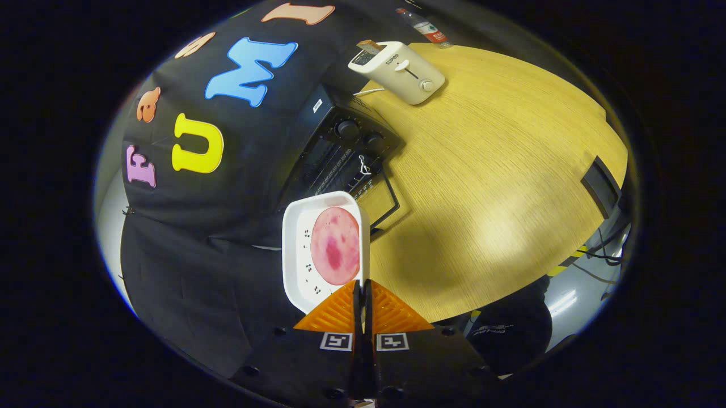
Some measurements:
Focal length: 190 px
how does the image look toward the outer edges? It's a fisheye view with strong distortion and black corners.
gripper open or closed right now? Closed or nearly closed
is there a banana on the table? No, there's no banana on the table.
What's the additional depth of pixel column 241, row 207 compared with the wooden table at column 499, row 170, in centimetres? 62.0 centimetres
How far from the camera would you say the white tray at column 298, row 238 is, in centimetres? 22.3 centimetres
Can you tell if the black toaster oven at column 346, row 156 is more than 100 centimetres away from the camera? No
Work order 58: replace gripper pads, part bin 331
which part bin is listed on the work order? Bin 331
